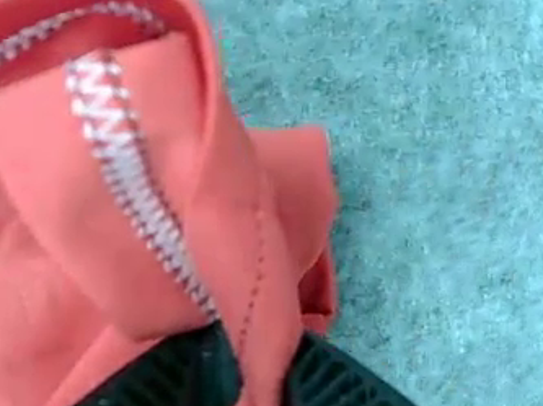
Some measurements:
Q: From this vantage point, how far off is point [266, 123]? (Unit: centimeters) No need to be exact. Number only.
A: 21
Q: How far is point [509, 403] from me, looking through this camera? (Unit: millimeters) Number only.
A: 227
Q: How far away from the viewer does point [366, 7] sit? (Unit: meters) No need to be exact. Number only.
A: 0.21
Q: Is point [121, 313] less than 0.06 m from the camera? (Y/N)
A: N
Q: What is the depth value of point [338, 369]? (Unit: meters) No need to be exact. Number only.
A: 0.12
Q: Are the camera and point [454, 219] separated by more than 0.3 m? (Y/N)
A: N
